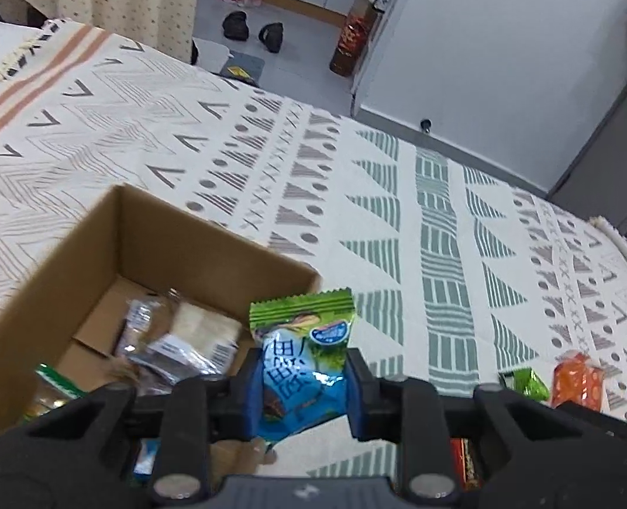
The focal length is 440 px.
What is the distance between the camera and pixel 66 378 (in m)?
0.245

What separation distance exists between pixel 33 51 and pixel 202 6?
1.894m

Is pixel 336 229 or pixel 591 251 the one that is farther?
pixel 591 251

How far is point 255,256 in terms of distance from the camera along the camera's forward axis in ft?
0.917

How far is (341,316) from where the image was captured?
14.9 cm

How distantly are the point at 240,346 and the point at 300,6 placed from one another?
266.5 cm

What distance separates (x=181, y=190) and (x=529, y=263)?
18.36 inches

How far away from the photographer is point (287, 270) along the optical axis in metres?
0.280

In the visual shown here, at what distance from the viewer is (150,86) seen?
56.9 cm

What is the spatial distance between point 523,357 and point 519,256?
0.179 m

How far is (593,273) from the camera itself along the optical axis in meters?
0.599

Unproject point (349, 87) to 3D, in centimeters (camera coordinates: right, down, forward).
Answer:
(16.5, -75.5, 186.9)

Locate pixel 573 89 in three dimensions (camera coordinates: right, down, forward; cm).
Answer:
(101.7, -64.2, 139.0)

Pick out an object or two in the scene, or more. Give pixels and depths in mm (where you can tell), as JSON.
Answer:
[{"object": "bedspread", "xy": [369, 170], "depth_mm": 590}, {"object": "orange packet", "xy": [576, 383], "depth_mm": 187}, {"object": "open cardboard box", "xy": [89, 244], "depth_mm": 264}, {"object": "small green packet", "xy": [526, 383]}]

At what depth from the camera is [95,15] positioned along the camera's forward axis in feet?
2.252

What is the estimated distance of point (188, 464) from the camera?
0.214 ft

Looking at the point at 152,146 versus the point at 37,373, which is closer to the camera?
the point at 37,373

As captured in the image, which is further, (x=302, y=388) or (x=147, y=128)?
(x=147, y=128)
